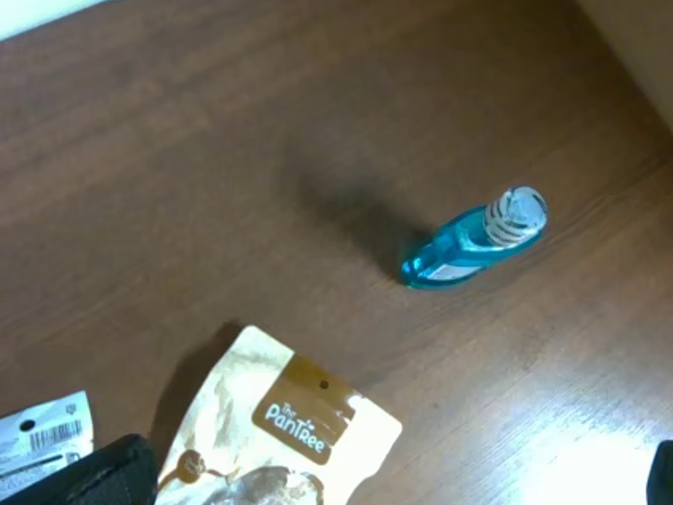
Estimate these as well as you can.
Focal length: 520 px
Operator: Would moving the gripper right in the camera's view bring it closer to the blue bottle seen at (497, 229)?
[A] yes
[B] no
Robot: [A] yes
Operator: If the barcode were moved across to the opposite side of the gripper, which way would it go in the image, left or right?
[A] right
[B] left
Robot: [A] right
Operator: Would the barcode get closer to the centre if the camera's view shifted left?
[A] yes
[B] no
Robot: [A] yes
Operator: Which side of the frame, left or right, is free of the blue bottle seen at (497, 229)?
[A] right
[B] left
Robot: [B] left
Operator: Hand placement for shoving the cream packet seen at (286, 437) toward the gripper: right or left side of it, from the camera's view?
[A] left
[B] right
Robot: [A] left
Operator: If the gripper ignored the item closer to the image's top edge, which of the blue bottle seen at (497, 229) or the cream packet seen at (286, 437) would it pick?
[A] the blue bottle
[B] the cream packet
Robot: [B] the cream packet
